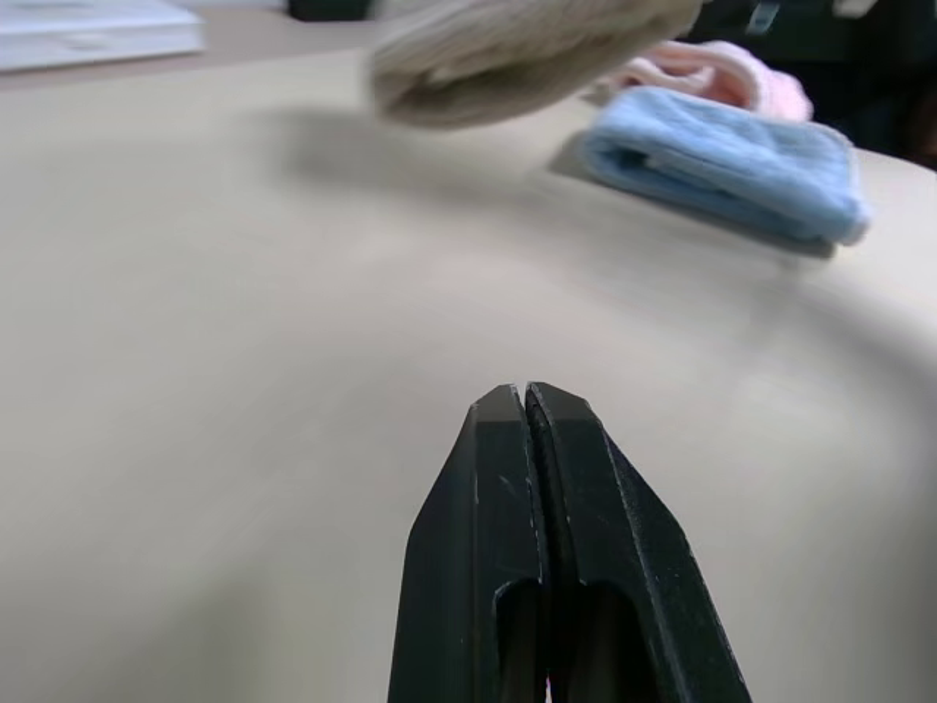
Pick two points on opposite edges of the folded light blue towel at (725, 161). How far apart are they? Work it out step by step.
True size ≈ 16.7 cm
Opposite edges: (594, 120), (865, 205)
Apparent size = √((865 - 594)² + (205 - 120)²) = 284 px
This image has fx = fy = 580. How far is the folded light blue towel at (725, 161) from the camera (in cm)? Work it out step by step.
Distance = focal length × true size / apparent size = 580 × 16.7 / 284 = 34.1 cm
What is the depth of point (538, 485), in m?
0.070
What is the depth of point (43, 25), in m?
0.376
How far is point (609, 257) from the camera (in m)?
0.293
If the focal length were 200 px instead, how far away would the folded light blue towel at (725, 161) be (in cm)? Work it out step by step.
Distance = focal length × true size / apparent size = 200 × 16.7 / 284 = 11.8 cm
